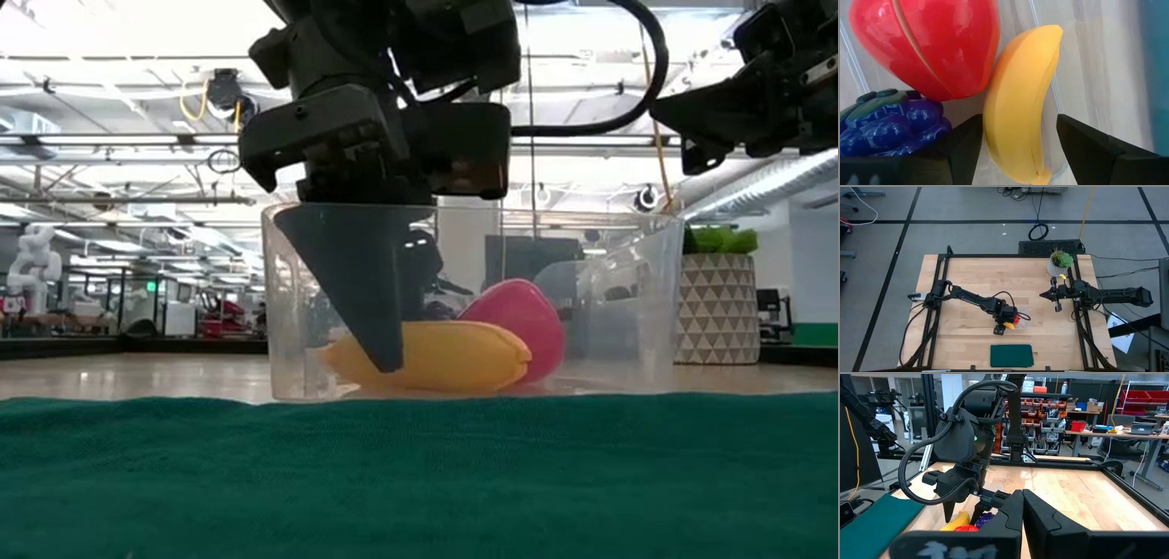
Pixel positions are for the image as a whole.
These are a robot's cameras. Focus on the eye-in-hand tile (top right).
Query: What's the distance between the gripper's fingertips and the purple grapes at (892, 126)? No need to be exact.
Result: approximately 7 centimeters
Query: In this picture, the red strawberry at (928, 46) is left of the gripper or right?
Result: left
